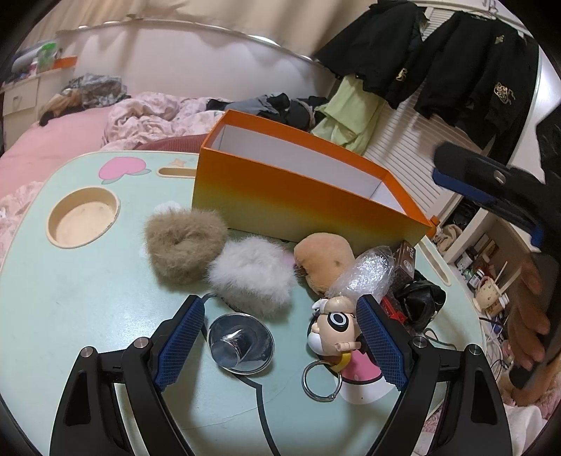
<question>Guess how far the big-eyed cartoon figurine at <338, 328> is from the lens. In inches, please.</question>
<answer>4 in</answer>
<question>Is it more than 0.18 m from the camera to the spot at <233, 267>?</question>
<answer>No</answer>
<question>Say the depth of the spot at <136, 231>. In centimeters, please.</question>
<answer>14 cm</answer>
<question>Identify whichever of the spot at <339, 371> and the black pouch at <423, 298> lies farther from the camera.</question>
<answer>The black pouch at <423, 298></answer>
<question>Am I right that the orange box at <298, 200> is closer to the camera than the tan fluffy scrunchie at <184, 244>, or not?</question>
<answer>No</answer>
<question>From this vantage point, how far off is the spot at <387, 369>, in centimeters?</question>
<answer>7 cm</answer>
